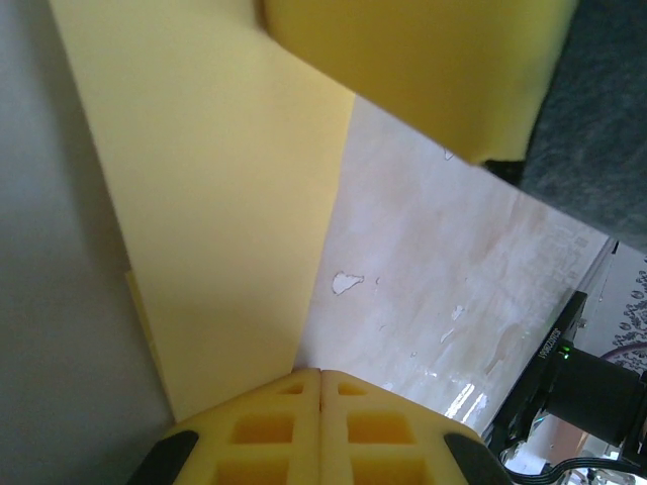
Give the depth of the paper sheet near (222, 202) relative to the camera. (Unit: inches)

2.4 in

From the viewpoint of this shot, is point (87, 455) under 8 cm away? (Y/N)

Y

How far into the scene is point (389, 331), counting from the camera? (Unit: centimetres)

11.9 cm

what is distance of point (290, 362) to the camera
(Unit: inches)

3.4 in

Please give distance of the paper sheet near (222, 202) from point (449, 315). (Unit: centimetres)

11.6 cm

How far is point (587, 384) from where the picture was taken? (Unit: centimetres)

31.5 cm

